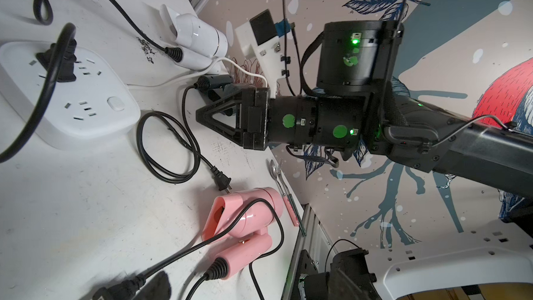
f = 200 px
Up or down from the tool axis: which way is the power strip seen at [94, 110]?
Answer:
Up
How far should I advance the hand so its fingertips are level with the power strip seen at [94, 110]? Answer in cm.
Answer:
Approximately 14.4cm
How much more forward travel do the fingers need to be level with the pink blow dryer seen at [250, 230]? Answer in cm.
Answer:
Approximately 16.8cm
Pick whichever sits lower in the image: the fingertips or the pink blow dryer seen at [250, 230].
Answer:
The fingertips
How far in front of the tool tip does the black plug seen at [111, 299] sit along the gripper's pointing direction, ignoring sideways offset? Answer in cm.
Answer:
Approximately 3.8cm
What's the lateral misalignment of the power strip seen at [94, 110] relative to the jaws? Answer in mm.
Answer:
157mm left
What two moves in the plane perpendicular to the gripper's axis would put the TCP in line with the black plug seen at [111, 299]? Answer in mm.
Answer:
112mm left, 77mm down
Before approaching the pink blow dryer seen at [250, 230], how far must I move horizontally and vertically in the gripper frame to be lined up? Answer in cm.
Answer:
0.4cm right, 13.1cm down
